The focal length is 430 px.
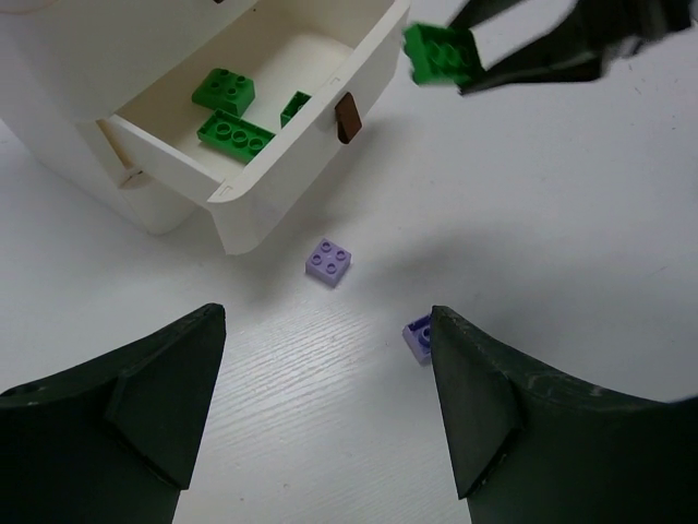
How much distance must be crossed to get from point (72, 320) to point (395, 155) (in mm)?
362

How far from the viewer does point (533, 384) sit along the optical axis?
3.10 inches

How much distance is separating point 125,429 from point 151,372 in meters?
0.013

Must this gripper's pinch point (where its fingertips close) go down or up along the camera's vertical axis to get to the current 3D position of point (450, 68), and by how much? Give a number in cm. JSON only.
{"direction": "up", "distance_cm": 12.8}

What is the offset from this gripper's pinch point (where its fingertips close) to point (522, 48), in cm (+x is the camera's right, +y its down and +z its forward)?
(9.7, -12.6, 6.3)

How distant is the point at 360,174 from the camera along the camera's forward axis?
467 millimetres

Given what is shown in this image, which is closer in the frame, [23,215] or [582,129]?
[23,215]

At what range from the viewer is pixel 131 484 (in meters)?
0.085

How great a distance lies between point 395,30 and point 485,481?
1.193ft

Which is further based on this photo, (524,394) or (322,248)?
(322,248)

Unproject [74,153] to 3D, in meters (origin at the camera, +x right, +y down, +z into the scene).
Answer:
(-0.213, -0.090, 0.339)

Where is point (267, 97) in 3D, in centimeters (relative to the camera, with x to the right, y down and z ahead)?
(-6.7, -15.4, 39.1)

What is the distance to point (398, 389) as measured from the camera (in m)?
0.369

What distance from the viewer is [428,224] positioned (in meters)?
0.444

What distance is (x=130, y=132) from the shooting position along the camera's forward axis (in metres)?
0.288

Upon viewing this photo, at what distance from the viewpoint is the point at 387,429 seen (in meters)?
0.355

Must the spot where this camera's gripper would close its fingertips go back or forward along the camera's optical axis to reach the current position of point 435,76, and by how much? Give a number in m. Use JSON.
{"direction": "forward", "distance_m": 0.083}

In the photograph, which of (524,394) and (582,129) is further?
(582,129)

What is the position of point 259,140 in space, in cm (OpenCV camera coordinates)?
(-6.8, -10.5, 35.7)

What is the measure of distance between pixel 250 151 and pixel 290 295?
134 mm

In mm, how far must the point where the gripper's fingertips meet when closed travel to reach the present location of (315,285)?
259

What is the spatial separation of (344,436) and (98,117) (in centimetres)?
29.7

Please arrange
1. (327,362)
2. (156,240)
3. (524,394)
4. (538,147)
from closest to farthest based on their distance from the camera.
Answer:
(524,394), (327,362), (156,240), (538,147)

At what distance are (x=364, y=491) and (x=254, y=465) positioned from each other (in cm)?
8.9

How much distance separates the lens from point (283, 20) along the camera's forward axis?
43.6cm

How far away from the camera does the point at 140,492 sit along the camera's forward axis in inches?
3.50

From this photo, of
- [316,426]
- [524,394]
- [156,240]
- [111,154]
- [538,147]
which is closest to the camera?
[524,394]
